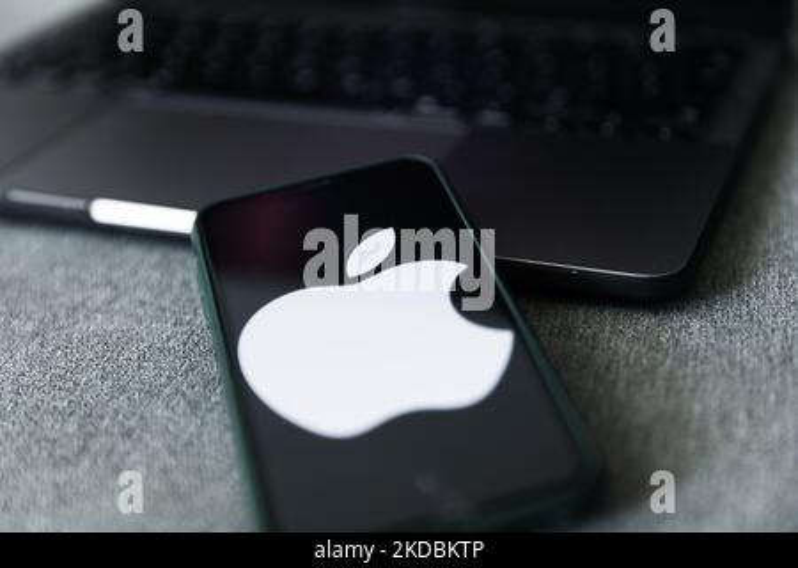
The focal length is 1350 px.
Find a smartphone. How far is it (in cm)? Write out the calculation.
Pixel: (382, 361)
Edges: (240, 197), (531, 524)
Apparent size = √((531 - 240)² + (524 - 197)²) = 438 px
Actual size ≈ 12.2 cm
Depth = focal length · actual size / apparent size = 1350 · 12.2 / 438 = 37.6 cm
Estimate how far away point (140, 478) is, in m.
0.371
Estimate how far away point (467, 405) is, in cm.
36.2
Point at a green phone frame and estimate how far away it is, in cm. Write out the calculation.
Pixel: (571, 419)
Edges: (199, 274), (596, 480)
Apparent size = √((596 - 199)² + (480 - 274)²) = 447 px
Actual size ≈ 11.3 cm
Depth = focal length · actual size / apparent size = 1350 · 11.3 / 447 = 34.1 cm
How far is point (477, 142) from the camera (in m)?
0.491
